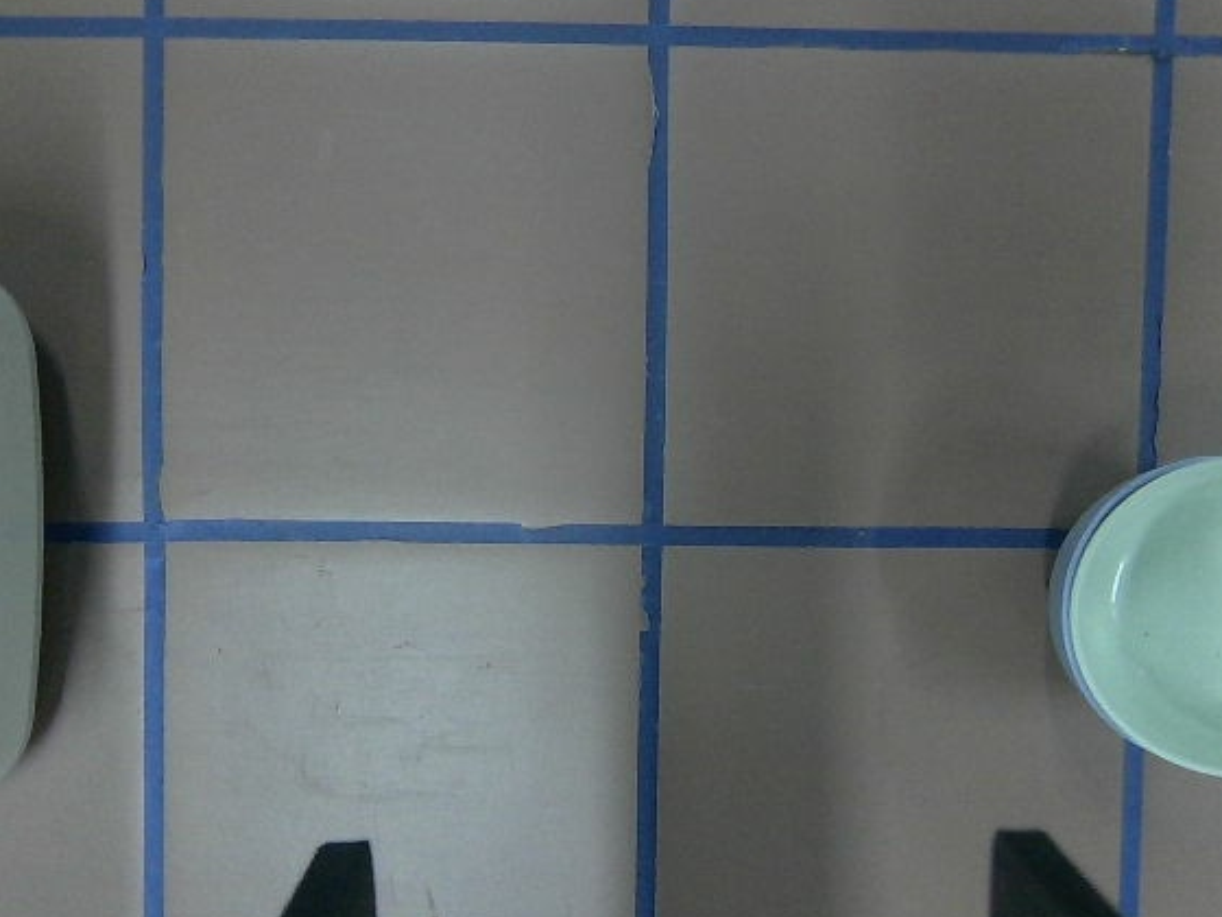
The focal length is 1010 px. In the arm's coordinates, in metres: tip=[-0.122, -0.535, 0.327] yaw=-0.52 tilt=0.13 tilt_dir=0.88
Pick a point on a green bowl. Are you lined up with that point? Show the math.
Green bowl: pixel (1201, 647)
Spot straight below the gripper: (615, 620)
Offset right in the picture ≈ 0.280 m
Offset up in the picture ≈ -0.017 m
Picture right, in the arm's axes = (cos(yaw), sin(yaw)) = (cos(-0.52), sin(-0.52)) = (0.868, -0.497)
Picture up, in the arm's axes = (-sin(yaw), cos(yaw)) = (0.497, 0.868)
Move = offset right · picture right + offset up · picture up = 0.280 · (0.868, -0.497) + (-0.017) · (0.497, 0.868) = (0.235, -0.154) m
Target = tip + move = (-0.122, -0.535) + (0.235, -0.154) = (0.113, -0.689) m
Distance to move = √(0.235² + (-0.154)²) = 0.281 m
Lined up (within 0.02 m)? 0.281 ≥ 0.02, so no
